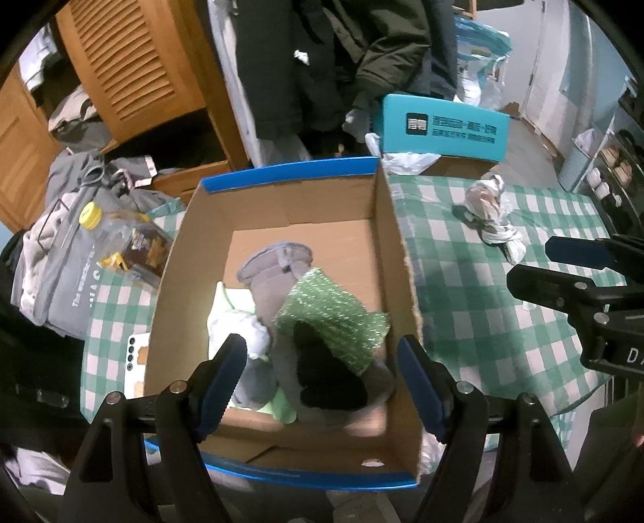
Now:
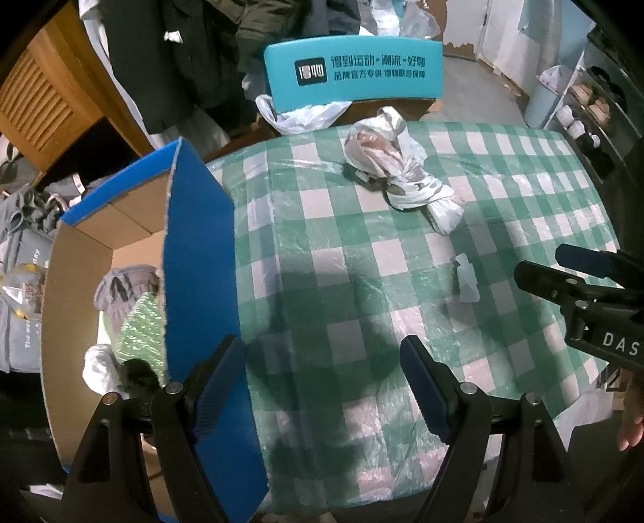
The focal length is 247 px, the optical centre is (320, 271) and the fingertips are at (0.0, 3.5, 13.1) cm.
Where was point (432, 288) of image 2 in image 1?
[507, 298]
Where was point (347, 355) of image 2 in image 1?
[463, 334]
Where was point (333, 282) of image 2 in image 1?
[454, 285]
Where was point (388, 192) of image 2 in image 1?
[483, 230]
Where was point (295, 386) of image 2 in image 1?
[433, 353]
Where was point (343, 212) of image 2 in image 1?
[455, 239]
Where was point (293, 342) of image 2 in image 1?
[433, 320]
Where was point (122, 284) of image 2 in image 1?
[288, 256]
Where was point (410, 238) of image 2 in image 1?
[494, 264]
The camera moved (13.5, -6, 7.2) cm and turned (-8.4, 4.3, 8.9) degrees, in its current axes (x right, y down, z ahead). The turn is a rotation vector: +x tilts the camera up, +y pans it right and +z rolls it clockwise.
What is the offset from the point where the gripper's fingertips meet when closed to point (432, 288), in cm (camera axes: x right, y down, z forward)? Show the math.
Same point in image 1: (507, 298)
Lens distortion: noticeable, but triangulation still works here
Corrected for the turn = (507, 298) rotated by (8.4, -4.3, -8.9) degrees = (479, 235)
Parallax in y = 235 - 288 = -53 px
Pixels from centre = 235 - 271 = -36 px
Depth = (focal length × move down - pixels from centre × move ahead) / parallax = (247 × (-6) - (-36) × 7.2) / (-53) = (-1482 - (-259.2)) / (-53) = -1222.8 / (-53) = 23.1 cm
Right of the camera ≈ 11.2 cm
Down from the camera ≈ 1.7 cm
Offset = (right, down, depth) - fingertips = (11.2, 1.7, 23.1) - (0.0, 3.5, 13.1) = (11.2, -1.8, 10.0) cm
If I closed now, would that point be between the fingertips? no
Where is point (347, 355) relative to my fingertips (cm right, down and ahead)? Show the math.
Same point in image 1: (463, 334)
Lens distortion: too large to triangulate
Depth by eye ≈ 20.0 cm
Right of the camera ≈ 2.3 cm
Down from the camera ≈ 7.1 cm
Offset = (right, down, depth) - fingertips = (2.3, 7.1, 20.0) - (0.0, 3.5, 13.1) = (2.3, 3.6, 6.9) cm
If I closed now, would that point be between the fingertips? no
